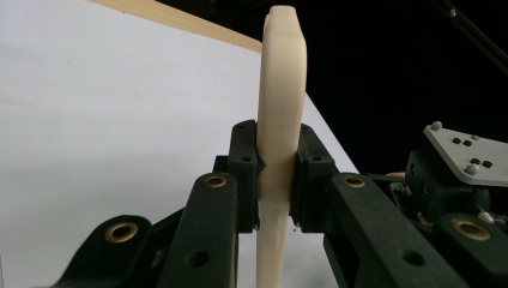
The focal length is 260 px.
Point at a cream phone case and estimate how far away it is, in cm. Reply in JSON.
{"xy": [279, 108], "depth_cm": 8.4}
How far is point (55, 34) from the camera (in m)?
0.253
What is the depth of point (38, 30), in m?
0.243
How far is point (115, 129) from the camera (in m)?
0.237
